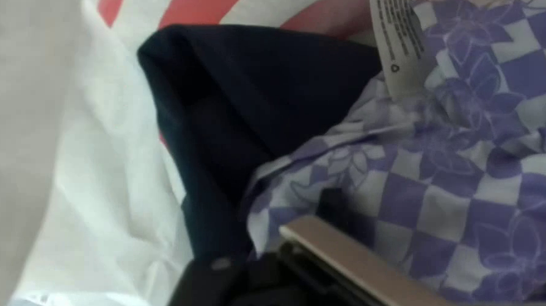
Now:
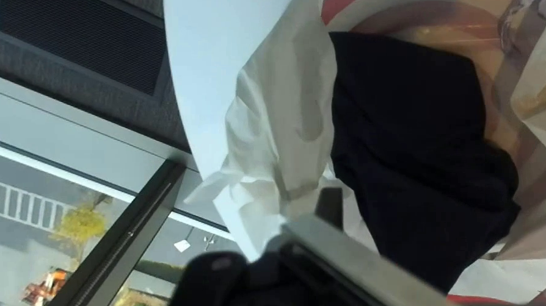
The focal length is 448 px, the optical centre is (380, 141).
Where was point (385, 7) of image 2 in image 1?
out of view
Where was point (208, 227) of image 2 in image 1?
out of view
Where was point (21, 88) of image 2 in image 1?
out of view
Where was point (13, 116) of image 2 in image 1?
out of view
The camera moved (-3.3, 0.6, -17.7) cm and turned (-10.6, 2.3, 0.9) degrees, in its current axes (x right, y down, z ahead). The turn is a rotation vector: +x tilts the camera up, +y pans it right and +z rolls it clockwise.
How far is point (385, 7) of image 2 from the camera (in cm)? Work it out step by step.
In image 1: out of view, so can't triangulate
Depth ≈ 34.5 cm
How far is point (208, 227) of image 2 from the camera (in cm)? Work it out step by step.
In image 1: out of view, so can't triangulate
Depth ≈ 148.6 cm
